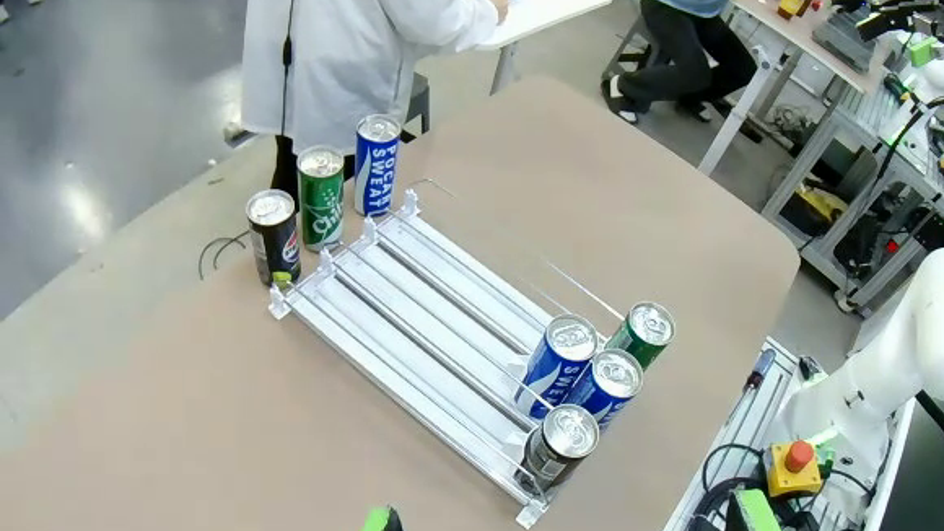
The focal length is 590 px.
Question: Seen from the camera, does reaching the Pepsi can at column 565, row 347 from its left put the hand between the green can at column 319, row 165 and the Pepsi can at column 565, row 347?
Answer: Yes.

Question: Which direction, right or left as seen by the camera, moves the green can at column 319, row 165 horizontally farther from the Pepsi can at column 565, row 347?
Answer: Left.

